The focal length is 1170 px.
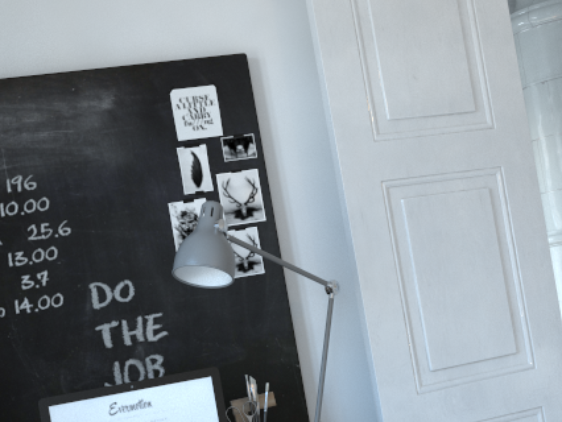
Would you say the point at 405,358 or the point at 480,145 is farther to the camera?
the point at 480,145

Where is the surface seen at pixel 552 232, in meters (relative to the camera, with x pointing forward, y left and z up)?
(6.60, -1.52, -0.13)

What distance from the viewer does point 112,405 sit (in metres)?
2.77

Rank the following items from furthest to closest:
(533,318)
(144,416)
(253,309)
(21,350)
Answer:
(533,318)
(253,309)
(21,350)
(144,416)

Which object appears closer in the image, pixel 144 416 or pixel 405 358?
pixel 144 416

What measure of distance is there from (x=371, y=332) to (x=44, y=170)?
0.99m

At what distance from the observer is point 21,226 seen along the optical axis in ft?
10.1

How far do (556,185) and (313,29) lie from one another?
368 cm

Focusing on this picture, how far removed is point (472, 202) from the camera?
3418 millimetres

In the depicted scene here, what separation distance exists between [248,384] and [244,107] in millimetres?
792

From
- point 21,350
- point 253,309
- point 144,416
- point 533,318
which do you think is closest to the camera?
point 144,416

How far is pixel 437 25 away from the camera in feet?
11.3

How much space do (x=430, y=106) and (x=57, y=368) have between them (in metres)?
1.29

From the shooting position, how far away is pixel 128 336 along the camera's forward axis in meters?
3.13

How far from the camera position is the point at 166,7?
334cm

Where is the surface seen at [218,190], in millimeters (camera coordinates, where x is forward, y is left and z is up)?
(3255, 174, 55)

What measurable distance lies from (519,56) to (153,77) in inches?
157

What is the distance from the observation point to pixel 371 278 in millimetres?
3231

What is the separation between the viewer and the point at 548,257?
3.51 meters

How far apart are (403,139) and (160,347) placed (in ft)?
2.96

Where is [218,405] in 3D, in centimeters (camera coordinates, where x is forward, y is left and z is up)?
(284, 15, -48)

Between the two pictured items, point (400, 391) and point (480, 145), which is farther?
point (480, 145)

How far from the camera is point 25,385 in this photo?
3034 mm
